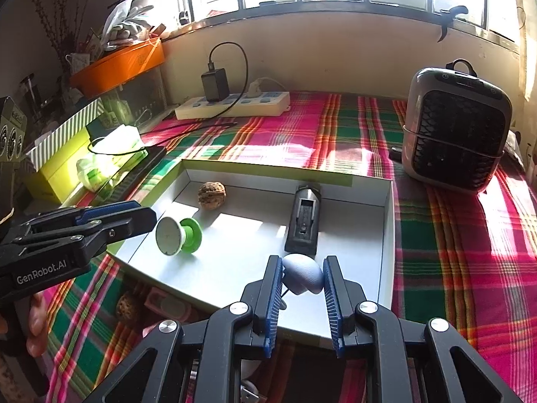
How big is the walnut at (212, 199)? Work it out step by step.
Real size ~ 2.8 cm
Endpoints: (212, 182), (212, 209)
Size in pixels = 209 - 182 = 27 px
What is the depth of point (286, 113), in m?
0.415
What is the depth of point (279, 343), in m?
0.144
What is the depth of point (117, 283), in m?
0.177
